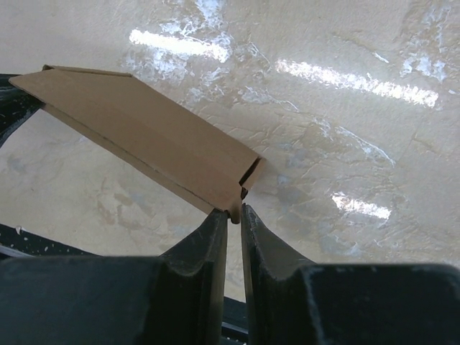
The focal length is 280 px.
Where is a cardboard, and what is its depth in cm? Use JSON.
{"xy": [168, 143], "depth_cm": 15.6}
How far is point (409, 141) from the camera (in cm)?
20.5
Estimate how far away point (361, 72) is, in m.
0.201
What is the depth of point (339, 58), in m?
0.201
